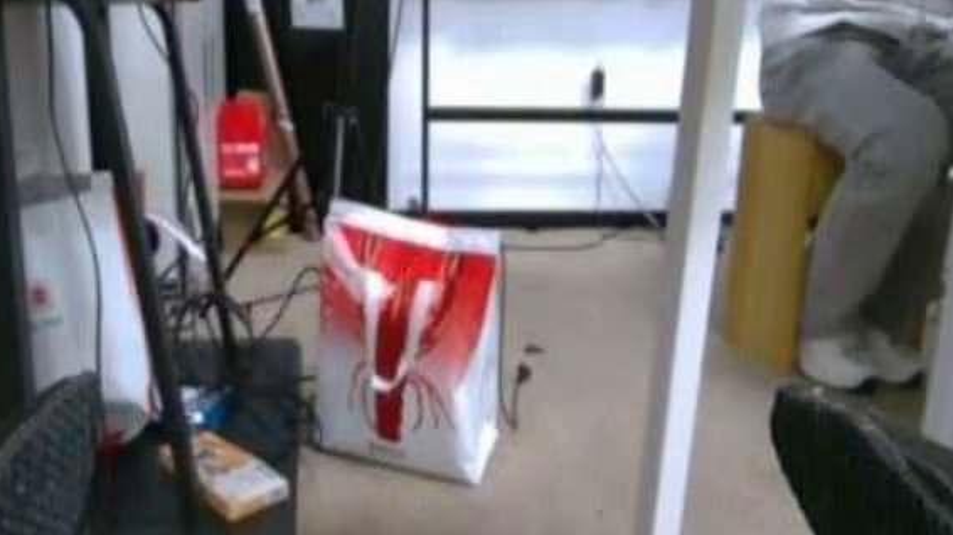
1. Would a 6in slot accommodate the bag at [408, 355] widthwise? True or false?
False.
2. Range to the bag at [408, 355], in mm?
It's about 1298mm away.
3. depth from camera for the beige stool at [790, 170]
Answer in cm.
The depth is 174.3cm.
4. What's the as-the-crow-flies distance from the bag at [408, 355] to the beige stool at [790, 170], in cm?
Somewhere around 99.6cm.
